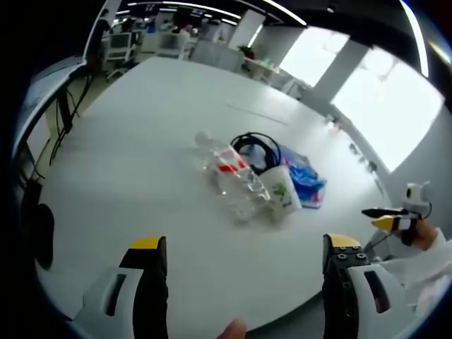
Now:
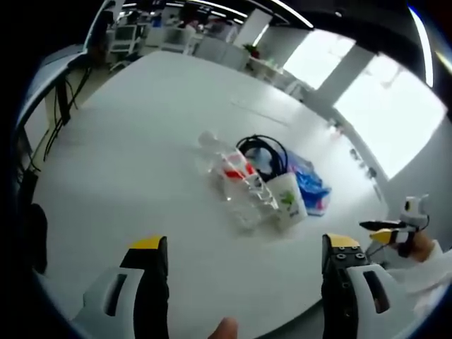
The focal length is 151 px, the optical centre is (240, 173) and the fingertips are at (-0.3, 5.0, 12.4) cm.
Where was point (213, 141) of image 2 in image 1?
[207, 140]
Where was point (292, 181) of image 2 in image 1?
[284, 173]
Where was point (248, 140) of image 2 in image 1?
[241, 138]
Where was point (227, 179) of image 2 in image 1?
[221, 174]
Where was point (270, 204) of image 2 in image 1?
[262, 195]
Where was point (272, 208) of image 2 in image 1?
[264, 199]
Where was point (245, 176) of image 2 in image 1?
[237, 170]
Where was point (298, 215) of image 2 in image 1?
[291, 205]
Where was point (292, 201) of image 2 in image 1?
[284, 192]
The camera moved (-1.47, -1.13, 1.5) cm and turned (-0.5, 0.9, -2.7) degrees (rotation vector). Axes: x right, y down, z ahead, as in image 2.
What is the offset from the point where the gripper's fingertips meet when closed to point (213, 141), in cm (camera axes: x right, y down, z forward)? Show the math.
Same point in image 1: (207, 140)
Lens distortion: small
Without the rotation = (207, 140) rotated by (0.5, -0.9, 2.7) degrees = (206, 137)
Shift in x = 206 - 213 = -7 px, too small to triangulate
Depth by eye ≈ 26.4 cm
Right of the camera ≈ -5.0 cm
Down from the camera ≈ -5.7 cm
From the fingertips = (right, down, depth) - fingertips = (-5.0, -5.7, 26.4) - (-0.3, 5.0, 12.4) = (-4.7, -10.7, 14.0) cm
Between the fingers? no
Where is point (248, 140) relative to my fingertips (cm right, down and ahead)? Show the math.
Same point in image 1: (241, 138)
Lens distortion: small
Without the rotation = (241, 138) rotated by (0.5, -0.9, 2.7) degrees = (240, 137)
Shift in x = 240 - 248 = -8 px, too small to triangulate
Depth by eye ≈ 30.8 cm
Right of the camera = (x - centre x) · depth / focal length = (248 - 240) · 30.8 / 151 = 1.6 cm
Down from the camera = (y - centre y) · depth / focal length = (140 - 173) · 30.8 / 151 = -6.7 cm
From the fingertips = (right, down, depth) - fingertips = (1.6, -6.7, 30.8) - (-0.3, 5.0, 12.4) = (1.9, -11.7, 18.4) cm
Between the fingers? no
